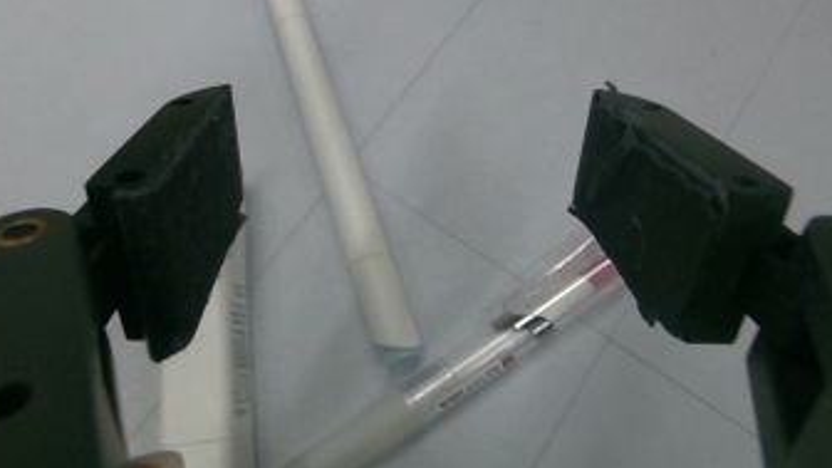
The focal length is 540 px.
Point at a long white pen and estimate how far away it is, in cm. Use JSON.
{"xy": [360, 231], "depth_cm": 15.7}
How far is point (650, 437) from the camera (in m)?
0.137
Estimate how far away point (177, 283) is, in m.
0.082
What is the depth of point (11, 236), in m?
0.075
